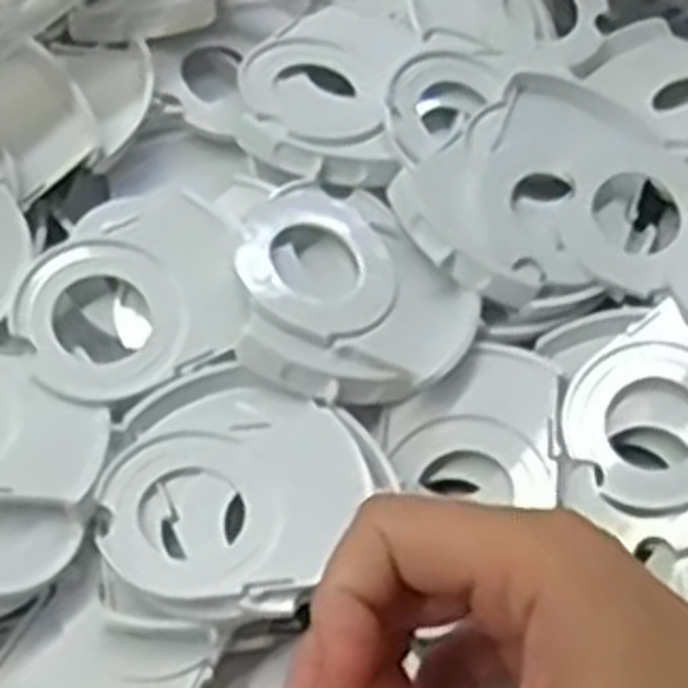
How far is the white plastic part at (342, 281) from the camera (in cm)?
40.2
